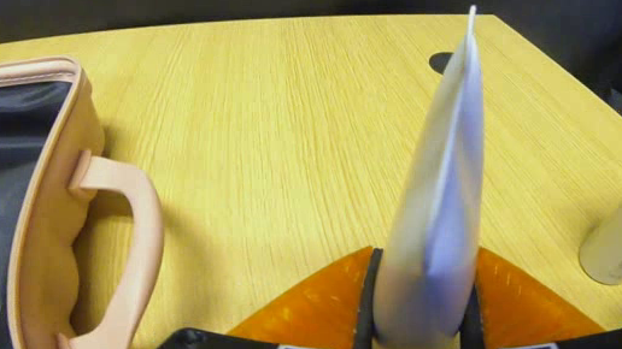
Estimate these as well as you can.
distance from camera to the point at (x=335, y=140)? A rough figure will do.
Answer: The depth is 291 millimeters.
Hey, which is nearer the camera, the point at (x=511, y=234) or the point at (x=199, y=129)?
Answer: That would be the point at (x=511, y=234).
Estimate depth: the point at (x=282, y=281). A rough figure will do.
Answer: Close to 212 millimeters.
Could you estimate how far the point at (x=581, y=248) is from the camera? A rough figure will do.
Answer: Its depth is about 198 millimeters.
How far is the point at (x=300, y=183) from the point at (x=335, y=140)? A rough figure will do.
Answer: approx 54 millimeters
distance from camera to the point at (x=300, y=183)? A rough figure will do.
Answer: That's 262 millimeters.
What distance is the point at (x=193, y=17) from the camera at? A rough figure will do.
Answer: Close to 410 millimeters.
